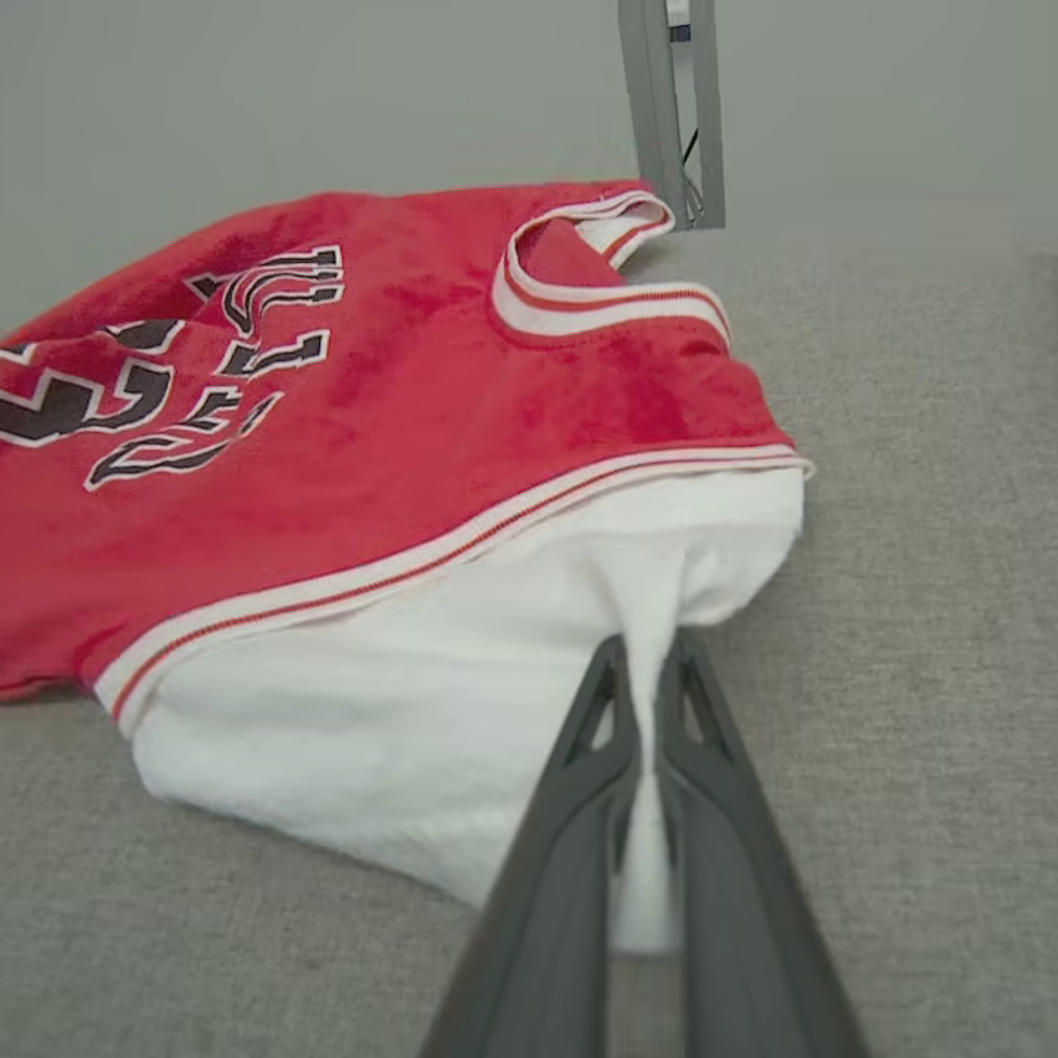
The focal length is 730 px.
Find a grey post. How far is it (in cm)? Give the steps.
Position in the image: (667, 109)
Opposite edges: (631, 117), (722, 111)
Span in pixels = √((722 − 631)² + (117 − 111)²) = 91 px
Physical span ≈ 7.1 cm
Distance from the camera = focal length × physical span ÷ span in pixels = 730 × 7.1 ÷ 91 = 57.0 cm
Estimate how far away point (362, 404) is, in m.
0.225
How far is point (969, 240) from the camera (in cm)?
28.2
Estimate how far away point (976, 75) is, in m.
0.520
